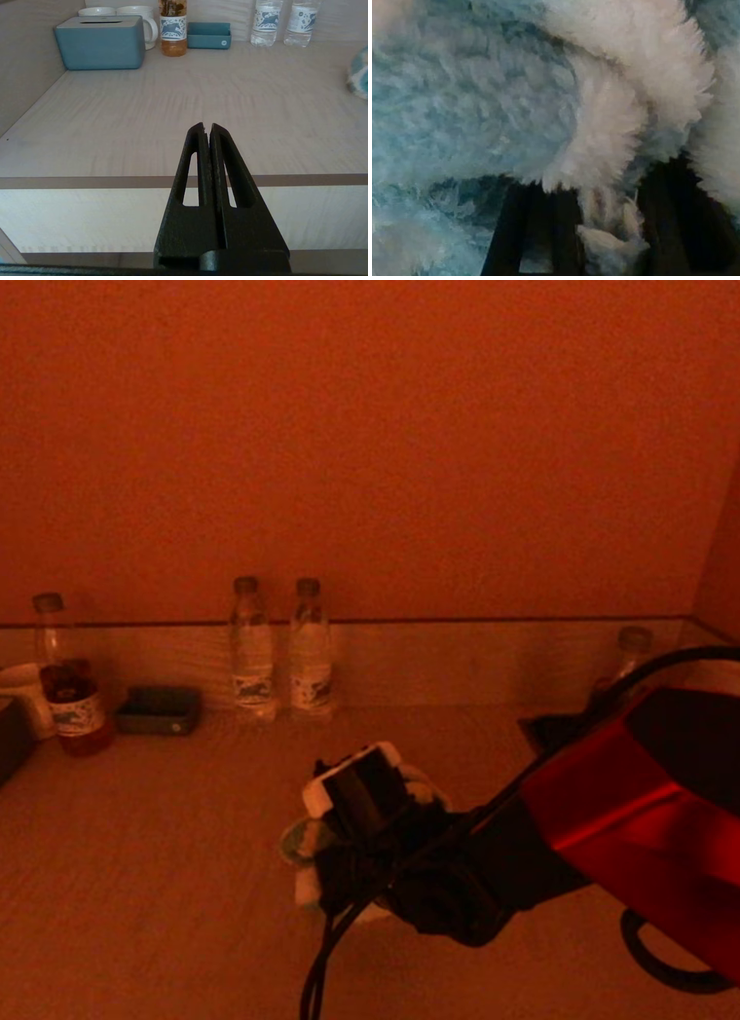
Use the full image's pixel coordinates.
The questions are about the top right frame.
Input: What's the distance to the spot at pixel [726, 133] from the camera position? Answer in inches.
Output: Maybe 3.7 inches.
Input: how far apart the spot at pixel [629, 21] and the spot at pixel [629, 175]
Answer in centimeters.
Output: My estimate is 2.9 centimeters.
